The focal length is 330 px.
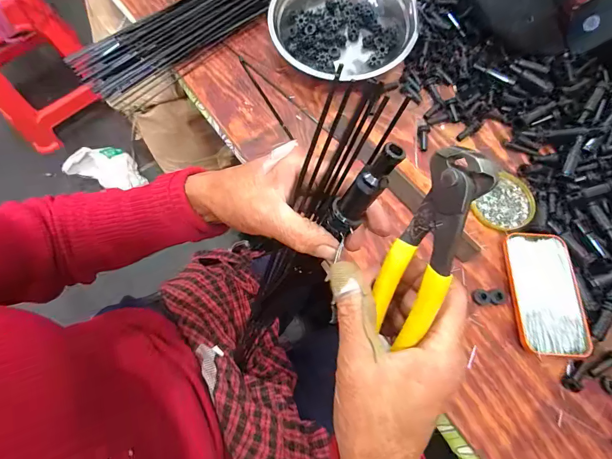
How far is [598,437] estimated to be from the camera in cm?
38.6

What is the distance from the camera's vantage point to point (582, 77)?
1.693 feet

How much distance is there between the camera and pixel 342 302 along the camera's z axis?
0.677 feet

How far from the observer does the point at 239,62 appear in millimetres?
529

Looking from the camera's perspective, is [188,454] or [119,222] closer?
[119,222]

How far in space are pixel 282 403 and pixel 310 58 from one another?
0.520 meters

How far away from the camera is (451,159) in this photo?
0.533ft

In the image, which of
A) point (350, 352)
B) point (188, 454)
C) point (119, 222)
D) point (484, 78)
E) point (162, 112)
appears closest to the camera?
point (350, 352)

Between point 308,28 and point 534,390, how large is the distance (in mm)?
589

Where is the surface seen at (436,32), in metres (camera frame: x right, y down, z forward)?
(0.221, -0.336, 0.555)

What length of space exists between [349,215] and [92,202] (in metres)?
0.249

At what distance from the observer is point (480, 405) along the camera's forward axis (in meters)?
0.393

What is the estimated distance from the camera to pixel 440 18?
564mm

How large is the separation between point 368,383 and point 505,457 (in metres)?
0.308

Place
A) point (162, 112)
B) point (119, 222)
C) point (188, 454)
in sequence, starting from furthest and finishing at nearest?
1. point (162, 112)
2. point (188, 454)
3. point (119, 222)

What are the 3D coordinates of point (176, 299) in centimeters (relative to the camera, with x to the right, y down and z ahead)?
(-20.7, 11.1, 53.4)

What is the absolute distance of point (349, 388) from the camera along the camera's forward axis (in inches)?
7.43

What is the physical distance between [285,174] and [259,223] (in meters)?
0.041

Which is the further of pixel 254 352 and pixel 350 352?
pixel 254 352

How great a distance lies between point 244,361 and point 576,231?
1.668ft

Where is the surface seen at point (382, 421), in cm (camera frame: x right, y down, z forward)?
(3.9, 10.0, 18.3)

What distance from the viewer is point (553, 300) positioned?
0.426m

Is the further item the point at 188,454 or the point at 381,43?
the point at 381,43
